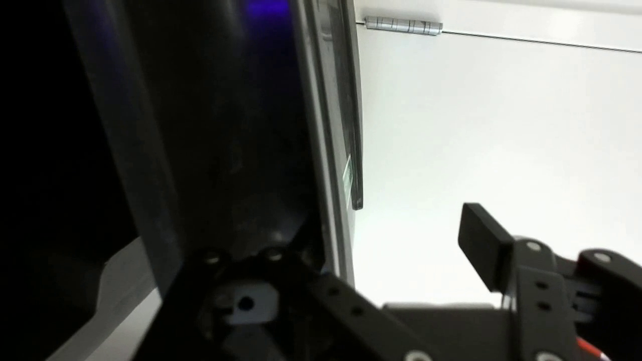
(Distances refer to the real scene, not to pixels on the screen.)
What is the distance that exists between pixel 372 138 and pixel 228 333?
22.27 inches

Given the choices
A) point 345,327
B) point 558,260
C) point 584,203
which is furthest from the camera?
point 584,203

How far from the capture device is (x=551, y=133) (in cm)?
58.6

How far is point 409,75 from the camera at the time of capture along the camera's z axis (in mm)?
601

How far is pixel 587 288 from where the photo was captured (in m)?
0.11

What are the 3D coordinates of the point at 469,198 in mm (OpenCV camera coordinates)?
(251, 29, 635)

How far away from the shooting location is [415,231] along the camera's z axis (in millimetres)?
667

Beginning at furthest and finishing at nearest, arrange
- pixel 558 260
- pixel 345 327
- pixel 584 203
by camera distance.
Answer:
pixel 584 203 → pixel 558 260 → pixel 345 327

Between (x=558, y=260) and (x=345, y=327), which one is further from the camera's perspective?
(x=558, y=260)

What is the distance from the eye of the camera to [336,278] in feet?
0.32

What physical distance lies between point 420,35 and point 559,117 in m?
0.25

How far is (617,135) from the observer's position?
1.868 ft

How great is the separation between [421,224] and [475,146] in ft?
0.54

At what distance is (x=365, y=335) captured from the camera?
0.08m

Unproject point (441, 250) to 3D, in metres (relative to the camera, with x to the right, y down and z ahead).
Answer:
(0.213, 0.124, 0.668)

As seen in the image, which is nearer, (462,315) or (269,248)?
(462,315)

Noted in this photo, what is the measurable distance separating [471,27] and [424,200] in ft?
0.94

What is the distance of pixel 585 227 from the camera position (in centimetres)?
61.4

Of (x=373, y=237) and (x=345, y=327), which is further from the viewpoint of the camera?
(x=373, y=237)

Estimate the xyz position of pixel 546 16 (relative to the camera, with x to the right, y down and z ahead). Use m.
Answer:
(0.329, -0.245, 0.543)

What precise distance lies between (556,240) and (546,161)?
0.14 metres

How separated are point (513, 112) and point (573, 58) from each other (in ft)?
0.35

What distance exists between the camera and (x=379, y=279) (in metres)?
0.70
